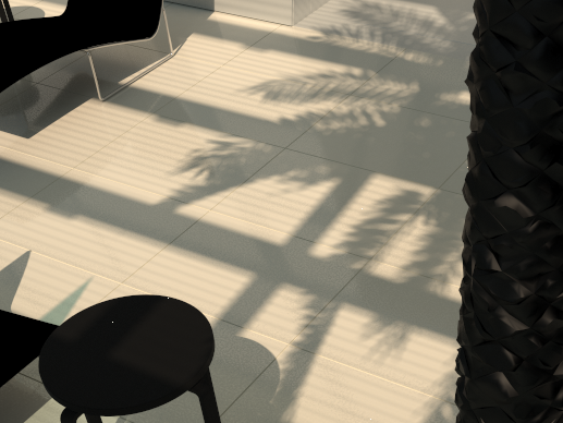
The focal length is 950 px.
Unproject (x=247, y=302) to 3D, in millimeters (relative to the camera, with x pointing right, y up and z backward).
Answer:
(-184, -484, -5162)

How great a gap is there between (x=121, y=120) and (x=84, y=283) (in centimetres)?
191

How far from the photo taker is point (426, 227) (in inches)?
220

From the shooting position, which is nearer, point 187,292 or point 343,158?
point 187,292

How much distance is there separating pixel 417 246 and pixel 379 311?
24.0 inches

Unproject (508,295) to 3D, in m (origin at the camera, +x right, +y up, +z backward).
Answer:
(0.45, -0.16, -1.88)

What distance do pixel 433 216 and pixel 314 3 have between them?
320 cm

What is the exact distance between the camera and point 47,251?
18.9ft

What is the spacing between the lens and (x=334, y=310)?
5.03 metres

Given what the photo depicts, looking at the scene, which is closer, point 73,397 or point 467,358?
point 467,358

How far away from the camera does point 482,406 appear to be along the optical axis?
2.08 metres

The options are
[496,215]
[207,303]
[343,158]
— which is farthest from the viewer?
[343,158]

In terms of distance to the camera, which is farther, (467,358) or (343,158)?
(343,158)

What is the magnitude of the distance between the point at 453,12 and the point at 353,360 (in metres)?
4.23

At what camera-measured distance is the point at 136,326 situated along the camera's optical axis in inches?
151

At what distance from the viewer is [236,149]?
6.56m

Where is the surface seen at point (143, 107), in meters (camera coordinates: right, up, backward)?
(-0.98, 0.71, -7.21)

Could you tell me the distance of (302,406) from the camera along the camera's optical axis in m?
4.44

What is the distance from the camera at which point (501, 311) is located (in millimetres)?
1923

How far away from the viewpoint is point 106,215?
604 centimetres

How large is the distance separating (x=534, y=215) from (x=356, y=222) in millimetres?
3914

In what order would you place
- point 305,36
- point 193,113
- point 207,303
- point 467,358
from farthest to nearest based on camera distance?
point 305,36 → point 193,113 → point 207,303 → point 467,358

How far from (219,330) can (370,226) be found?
1206 mm
